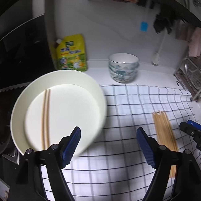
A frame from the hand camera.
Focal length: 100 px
| camera range to the checked cloth at x=124, y=108 | 0.304 m |
| deeper of the large white plate at x=31, y=96 and the yellow seasoning pouch at x=72, y=53 | the yellow seasoning pouch |
| point x=35, y=73 distance from lens | 0.342 m |
